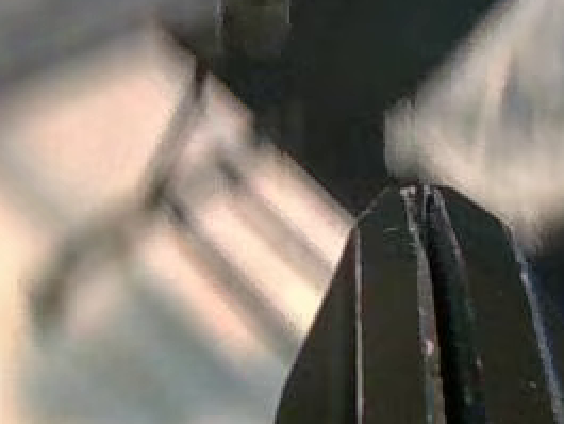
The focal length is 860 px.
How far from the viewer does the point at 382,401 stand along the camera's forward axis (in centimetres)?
7.3

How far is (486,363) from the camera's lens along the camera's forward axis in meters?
0.07

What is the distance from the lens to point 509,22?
1.803ft

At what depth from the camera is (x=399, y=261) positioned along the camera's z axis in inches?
3.43

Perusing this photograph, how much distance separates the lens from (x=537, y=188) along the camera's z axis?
0.63m

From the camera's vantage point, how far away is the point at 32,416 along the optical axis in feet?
3.21

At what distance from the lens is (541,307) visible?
0.08 metres

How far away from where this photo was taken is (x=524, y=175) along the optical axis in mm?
620

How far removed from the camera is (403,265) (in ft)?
0.28
